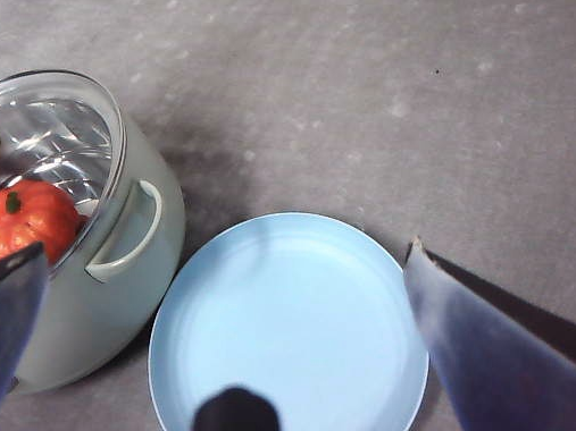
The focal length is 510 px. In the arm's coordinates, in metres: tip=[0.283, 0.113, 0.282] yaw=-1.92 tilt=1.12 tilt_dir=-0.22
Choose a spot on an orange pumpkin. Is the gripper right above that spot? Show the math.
Orange pumpkin: pixel (27, 218)
Where the gripper would land: below the image
Error right in the image ≈ -0.207 m
Error up in the image ≈ 0.164 m
Image right, in the arm's axes = (cos(yaw), sin(yaw)) = (cos(-1.92), sin(-1.92)) = (-0.342, -0.940)
Image up, in the arm's axes = (-sin(yaw), cos(yaw)) = (0.940, -0.342)
Move = error right × image right + error up × image up = -0.207 × (-0.342, -0.940) + 0.164 × (0.940, -0.342) = (0.225, 0.138) m
Target = tip + move = (0.283, 0.113) + (0.225, 0.138) = (0.508, 0.251) m
Distance to move = √(0.225² + 0.138²) = 0.264 m
Lined up (within 0.02 m)? 0.264 ≥ 0.02, so no
